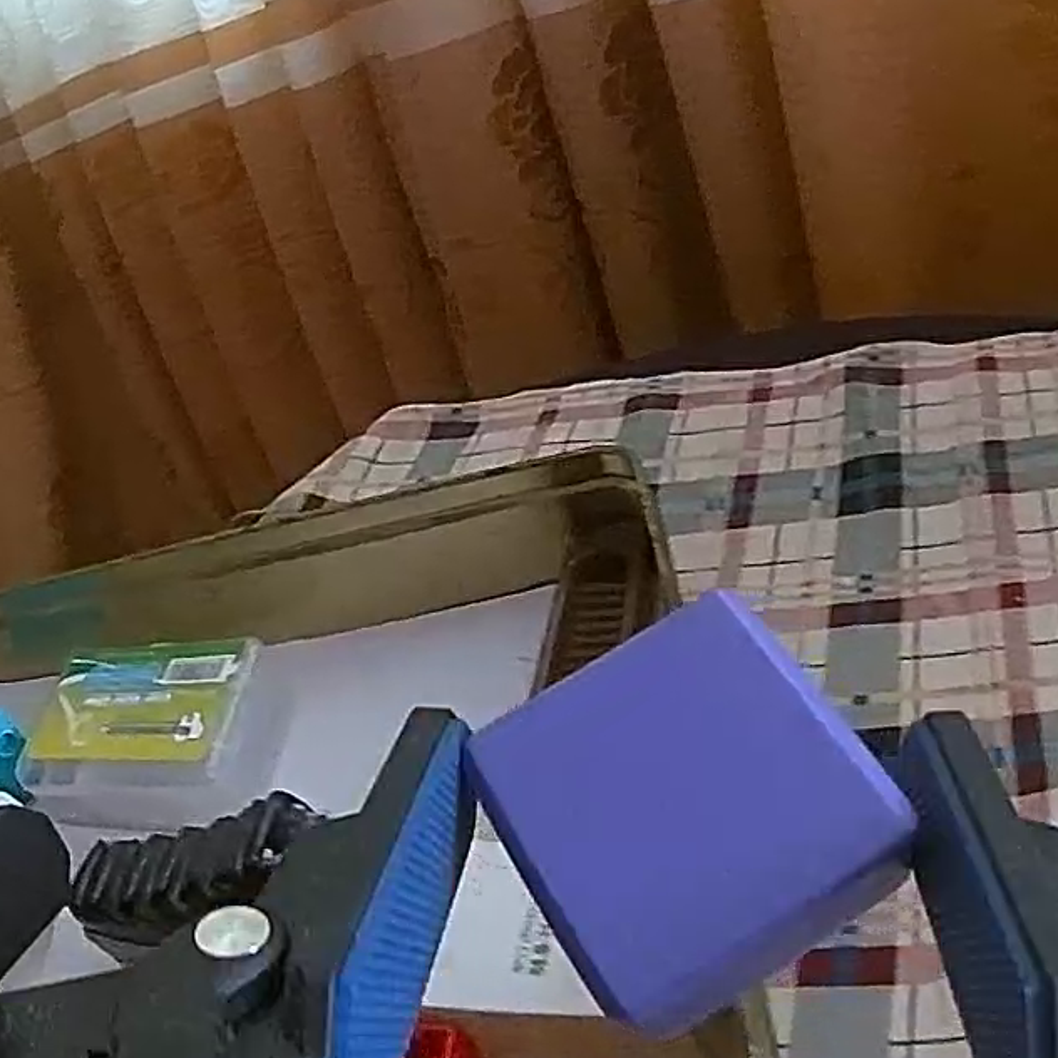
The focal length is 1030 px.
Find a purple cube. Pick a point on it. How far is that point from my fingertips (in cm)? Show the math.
Where the fingertips would meet: at (691, 754), depth ~ 12.9 cm
Purple cube: at (692, 816), depth ~ 10.5 cm
Forward = object depth - fingertip depth = 10.5 - 12.9 = -2.4 cm
Right of the fingertips ~ 0.0 cm
Down from the fingertips ~ 0.0 cm
Total distance = sqrt(forward**2 + right**2 + down**2) = sqrt((-2.4)**2 + 0.0**2 + 0.0**2) = 2.4 cm
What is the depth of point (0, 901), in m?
0.114
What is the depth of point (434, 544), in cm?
29.7
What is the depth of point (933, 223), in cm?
49.1
